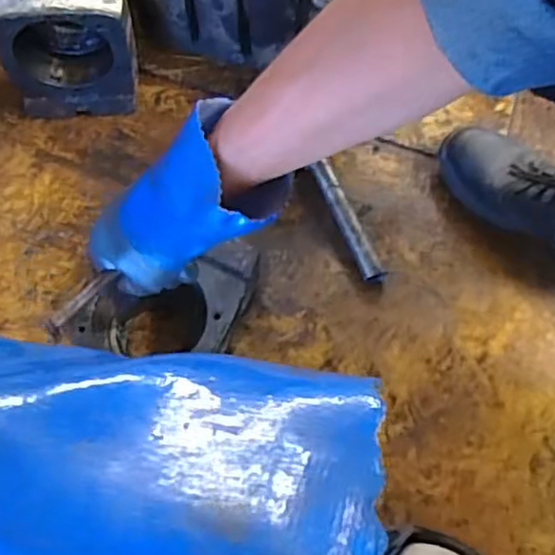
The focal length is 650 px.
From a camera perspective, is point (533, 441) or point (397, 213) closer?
point (533, 441)

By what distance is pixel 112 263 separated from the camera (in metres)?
0.507

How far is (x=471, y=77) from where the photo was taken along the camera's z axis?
313 mm

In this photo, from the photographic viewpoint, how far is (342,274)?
2.585ft

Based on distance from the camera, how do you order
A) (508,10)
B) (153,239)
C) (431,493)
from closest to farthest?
(508,10) → (153,239) → (431,493)

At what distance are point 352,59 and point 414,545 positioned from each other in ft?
1.408

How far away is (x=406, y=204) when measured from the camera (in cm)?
82.3

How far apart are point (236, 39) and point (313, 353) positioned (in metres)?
0.417

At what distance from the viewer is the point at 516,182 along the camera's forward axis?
30.04 inches

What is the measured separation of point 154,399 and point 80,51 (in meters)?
0.823

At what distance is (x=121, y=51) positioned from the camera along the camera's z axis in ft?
2.528

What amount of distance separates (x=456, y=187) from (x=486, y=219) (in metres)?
0.053

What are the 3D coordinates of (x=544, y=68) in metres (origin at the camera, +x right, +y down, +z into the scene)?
(0.126, -0.099, 0.306)

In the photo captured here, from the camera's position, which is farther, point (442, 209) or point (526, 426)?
point (442, 209)

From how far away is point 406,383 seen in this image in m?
0.745

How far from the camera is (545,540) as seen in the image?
2.259 feet

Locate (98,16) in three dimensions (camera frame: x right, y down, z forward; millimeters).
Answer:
(-205, -299, 705)

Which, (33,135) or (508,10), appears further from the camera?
(33,135)

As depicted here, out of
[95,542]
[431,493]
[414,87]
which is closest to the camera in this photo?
[95,542]

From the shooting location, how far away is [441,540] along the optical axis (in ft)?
2.010

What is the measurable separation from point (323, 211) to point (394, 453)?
285 millimetres

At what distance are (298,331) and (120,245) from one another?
0.321m

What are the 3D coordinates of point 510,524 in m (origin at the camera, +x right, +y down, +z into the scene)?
(0.228, 0.240, 0.695)
